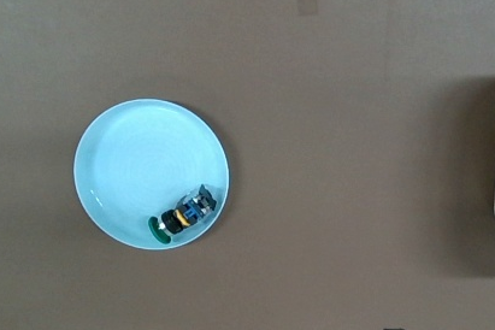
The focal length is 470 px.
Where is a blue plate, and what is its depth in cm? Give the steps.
Location: (146, 152)
Opposite edges: (78, 150), (225, 199)
Apparent size = sqrt((225 - 78)^2 + (199 - 150)^2) = 155 px
True size ≈ 18.2 cm
Distance = focal length * true size / apparent size = 470 * 18.2 / 155 = 55.2 cm
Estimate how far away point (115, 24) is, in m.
0.53
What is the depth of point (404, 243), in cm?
58.6
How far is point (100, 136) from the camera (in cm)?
55.4
